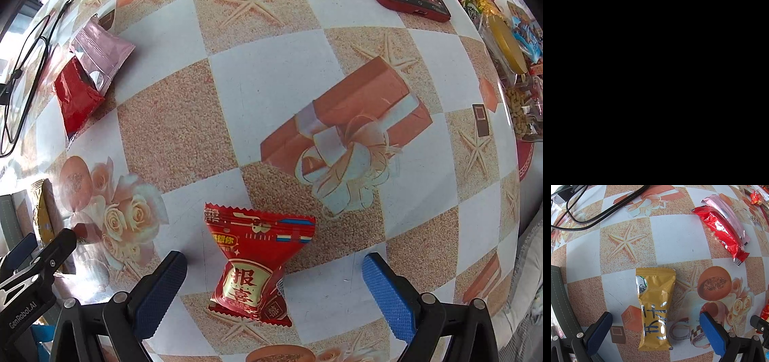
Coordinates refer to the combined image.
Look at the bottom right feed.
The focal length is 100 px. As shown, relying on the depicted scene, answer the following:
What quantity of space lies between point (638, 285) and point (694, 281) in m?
0.06

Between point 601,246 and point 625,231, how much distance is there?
35mm

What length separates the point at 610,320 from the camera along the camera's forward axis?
9.5 centimetres

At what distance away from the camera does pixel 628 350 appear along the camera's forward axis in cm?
9.9

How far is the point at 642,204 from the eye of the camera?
0.12m

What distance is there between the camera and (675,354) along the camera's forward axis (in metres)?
0.10

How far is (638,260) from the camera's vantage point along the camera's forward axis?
10.9 cm

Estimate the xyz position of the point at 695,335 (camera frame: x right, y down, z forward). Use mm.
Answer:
(44, 74, 104)

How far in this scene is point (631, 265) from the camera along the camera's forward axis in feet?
0.35

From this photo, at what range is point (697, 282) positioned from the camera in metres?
0.11

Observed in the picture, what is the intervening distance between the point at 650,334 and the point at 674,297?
0.147 ft

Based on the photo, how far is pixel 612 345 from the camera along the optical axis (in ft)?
0.32

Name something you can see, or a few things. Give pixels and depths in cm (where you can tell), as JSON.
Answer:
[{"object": "black cable", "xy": [604, 214]}, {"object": "patterned tablecloth", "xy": [675, 239], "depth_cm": 11.3}, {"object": "dark green strap", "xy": [559, 296]}, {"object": "red bar", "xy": [720, 228], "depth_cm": 10.2}, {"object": "pink bar", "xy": [727, 214], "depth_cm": 10.6}, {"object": "gold packet", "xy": [655, 308], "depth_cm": 9.1}]

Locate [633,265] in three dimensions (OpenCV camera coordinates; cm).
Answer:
(-2.8, -0.9, 10.8)
